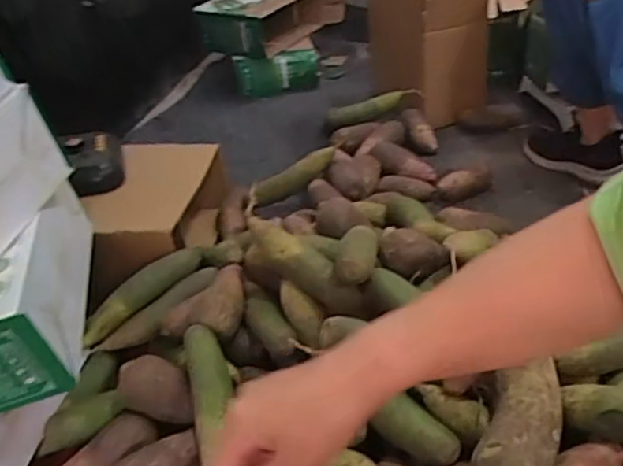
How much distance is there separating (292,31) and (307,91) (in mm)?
207

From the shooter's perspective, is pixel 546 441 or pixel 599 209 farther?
pixel 546 441

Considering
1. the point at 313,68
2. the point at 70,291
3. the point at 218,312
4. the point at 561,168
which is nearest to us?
the point at 70,291

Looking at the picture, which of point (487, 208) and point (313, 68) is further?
point (313, 68)

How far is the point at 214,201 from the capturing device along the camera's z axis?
134.6 cm

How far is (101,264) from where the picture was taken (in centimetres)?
102.0

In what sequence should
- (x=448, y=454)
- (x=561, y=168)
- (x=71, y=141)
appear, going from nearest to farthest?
1. (x=448, y=454)
2. (x=71, y=141)
3. (x=561, y=168)

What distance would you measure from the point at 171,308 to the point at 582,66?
1.01m

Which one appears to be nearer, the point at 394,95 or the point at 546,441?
the point at 546,441

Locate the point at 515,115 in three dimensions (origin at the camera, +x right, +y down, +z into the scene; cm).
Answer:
(55.0, -31.8, 157.9)

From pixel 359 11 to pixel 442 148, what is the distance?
1.04m

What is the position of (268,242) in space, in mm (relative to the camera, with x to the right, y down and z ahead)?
(-65, 14, 885)

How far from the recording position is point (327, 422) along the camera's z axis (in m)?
0.34

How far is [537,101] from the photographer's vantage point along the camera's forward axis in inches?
61.22

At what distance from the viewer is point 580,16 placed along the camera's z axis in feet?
3.63

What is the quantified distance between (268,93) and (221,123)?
31.8 centimetres

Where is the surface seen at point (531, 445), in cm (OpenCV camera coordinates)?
(22.5, 21.8, 59.8)

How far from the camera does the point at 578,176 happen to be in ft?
4.28

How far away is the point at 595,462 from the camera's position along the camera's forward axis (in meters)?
0.61

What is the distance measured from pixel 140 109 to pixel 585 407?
148.6 centimetres

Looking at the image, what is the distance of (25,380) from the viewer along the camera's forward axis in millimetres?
685

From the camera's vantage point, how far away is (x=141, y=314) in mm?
949

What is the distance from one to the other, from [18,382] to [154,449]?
0.19 metres
